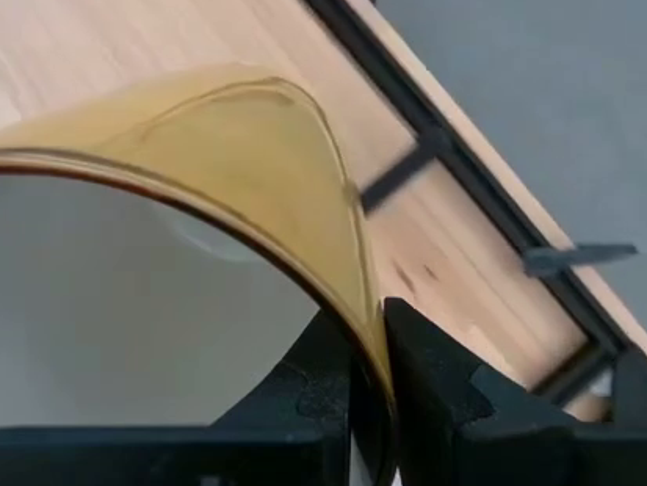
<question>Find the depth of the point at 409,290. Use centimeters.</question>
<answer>41.3</answer>
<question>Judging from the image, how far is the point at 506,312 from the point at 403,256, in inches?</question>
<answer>3.8</answer>
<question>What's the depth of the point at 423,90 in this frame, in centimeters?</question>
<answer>38.9</answer>
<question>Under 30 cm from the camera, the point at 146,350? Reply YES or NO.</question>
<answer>YES</answer>
